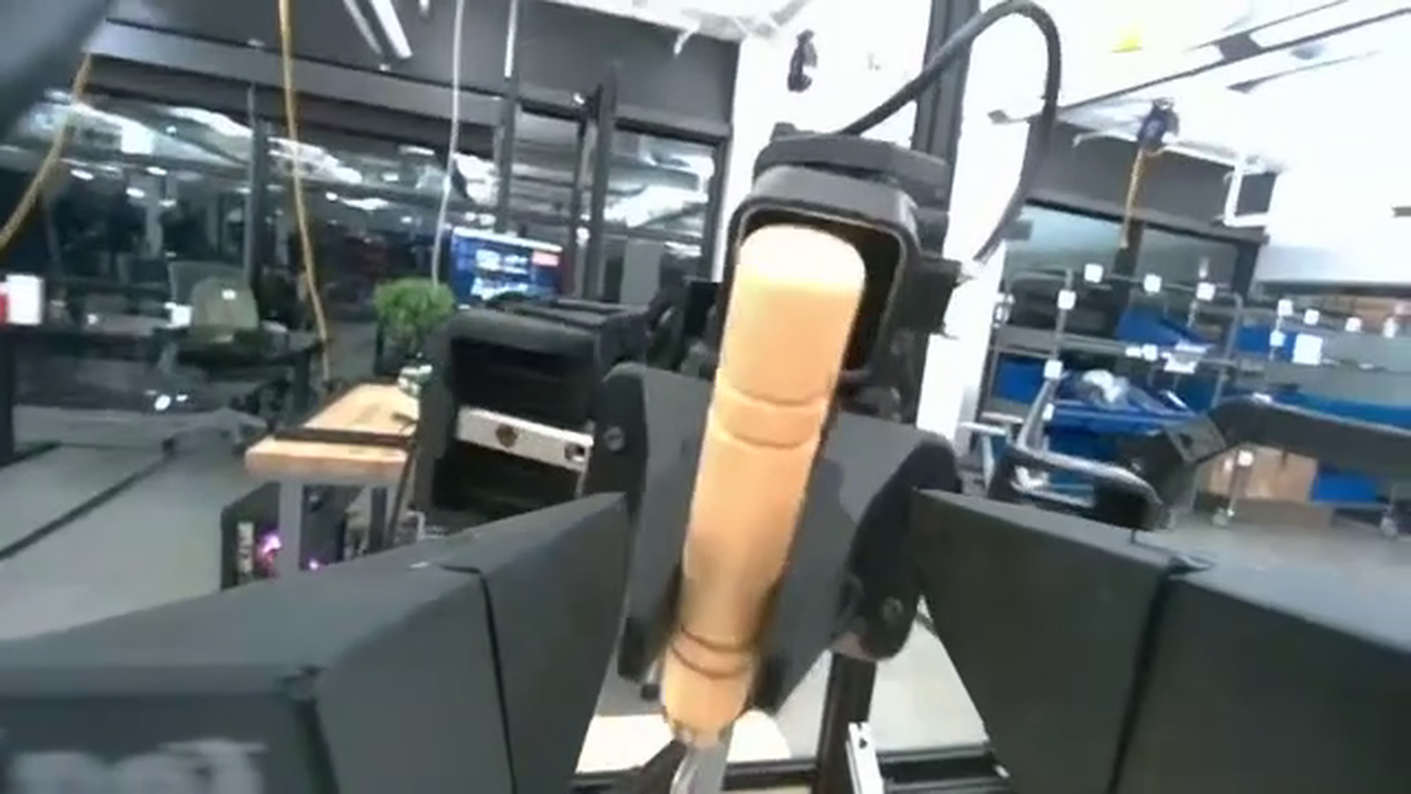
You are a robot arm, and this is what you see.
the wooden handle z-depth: 9 cm
